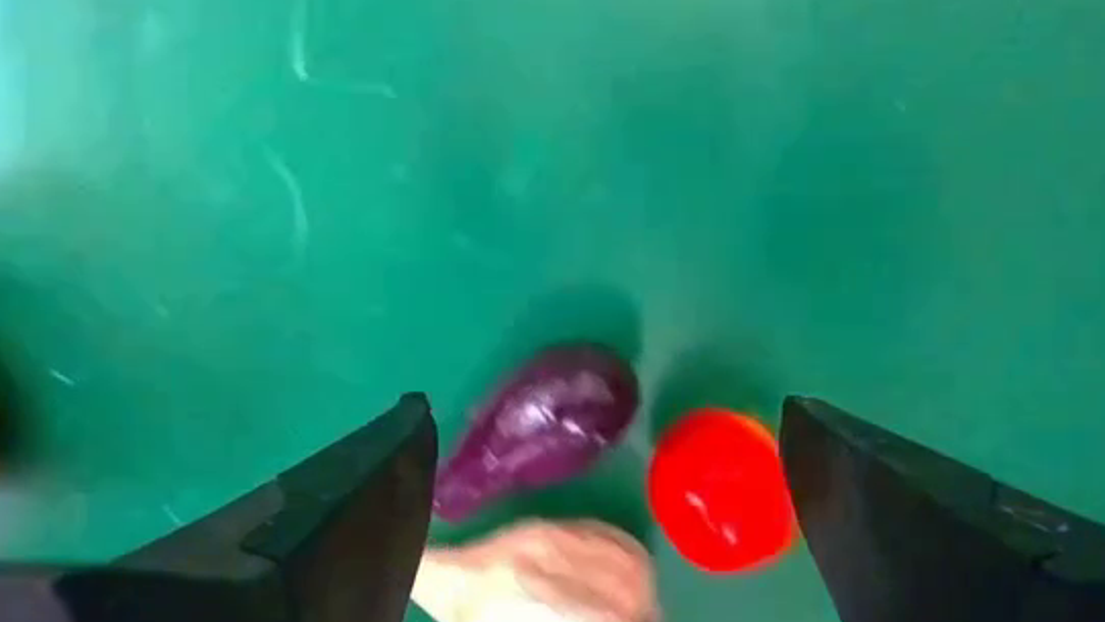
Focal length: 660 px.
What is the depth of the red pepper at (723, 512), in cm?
12.5
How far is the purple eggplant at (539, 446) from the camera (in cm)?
14.0
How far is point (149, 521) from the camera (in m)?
0.18
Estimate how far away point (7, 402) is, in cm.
17.1
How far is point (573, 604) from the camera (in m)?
0.13
